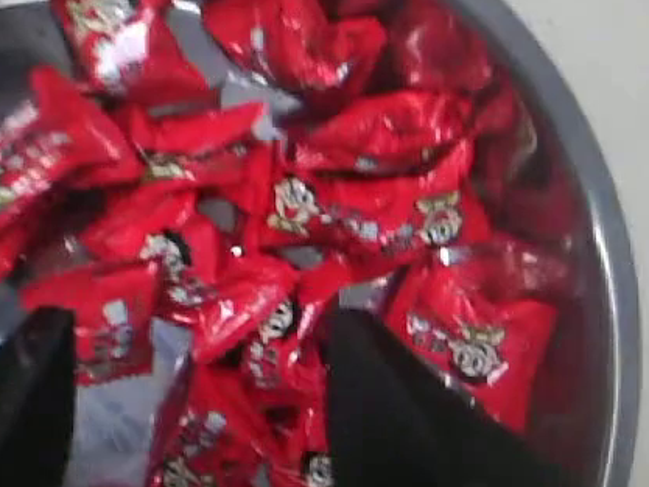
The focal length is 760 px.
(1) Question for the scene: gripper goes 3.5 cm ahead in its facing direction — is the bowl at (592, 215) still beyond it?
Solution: yep
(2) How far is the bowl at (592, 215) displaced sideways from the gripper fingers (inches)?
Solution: About 3.3 in to the right, I think.
